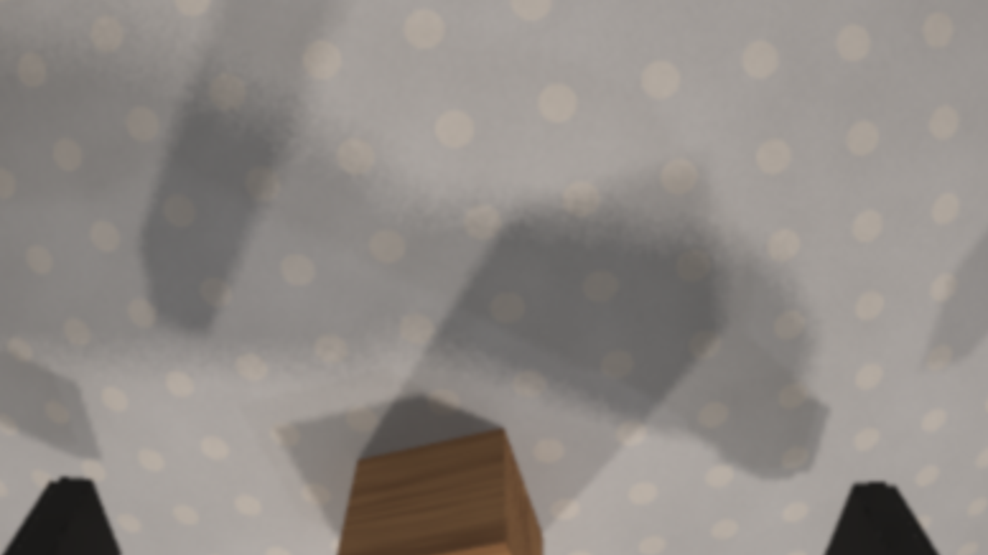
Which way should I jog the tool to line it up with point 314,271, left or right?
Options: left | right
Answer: left
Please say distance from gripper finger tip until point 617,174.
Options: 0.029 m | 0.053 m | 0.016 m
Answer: 0.053 m
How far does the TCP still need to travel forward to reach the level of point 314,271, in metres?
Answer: 0.017 m
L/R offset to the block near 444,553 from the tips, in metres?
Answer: Left 0.004 m
